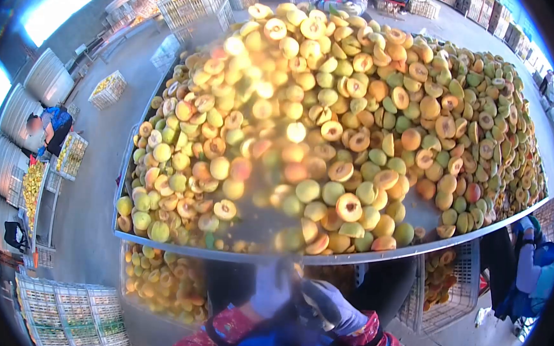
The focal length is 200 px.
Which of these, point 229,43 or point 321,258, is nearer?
point 321,258

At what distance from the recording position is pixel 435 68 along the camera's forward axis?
1.269 feet

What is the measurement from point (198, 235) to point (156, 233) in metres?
0.126

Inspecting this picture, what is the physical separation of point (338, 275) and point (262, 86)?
2.157 ft

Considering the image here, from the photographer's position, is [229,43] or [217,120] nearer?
[229,43]

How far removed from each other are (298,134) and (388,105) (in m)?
0.294

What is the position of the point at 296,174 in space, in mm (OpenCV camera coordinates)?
(48, 3, 493)

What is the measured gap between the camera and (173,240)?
508 mm

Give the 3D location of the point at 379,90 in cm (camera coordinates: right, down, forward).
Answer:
(30.4, -24.6, 49.0)

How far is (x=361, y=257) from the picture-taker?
386mm

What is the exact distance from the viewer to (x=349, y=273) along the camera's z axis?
0.579 metres

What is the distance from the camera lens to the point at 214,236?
51.8cm

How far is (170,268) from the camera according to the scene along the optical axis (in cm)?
59.1

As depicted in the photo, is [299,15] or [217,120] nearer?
[299,15]

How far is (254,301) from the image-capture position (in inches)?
12.49

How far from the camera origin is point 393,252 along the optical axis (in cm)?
37.6

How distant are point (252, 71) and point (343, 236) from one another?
0.499m

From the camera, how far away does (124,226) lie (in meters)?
0.534

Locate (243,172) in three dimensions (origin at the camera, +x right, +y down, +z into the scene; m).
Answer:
(-0.092, -0.001, 0.542)

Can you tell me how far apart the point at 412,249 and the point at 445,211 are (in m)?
0.202

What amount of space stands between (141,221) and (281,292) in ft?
1.485
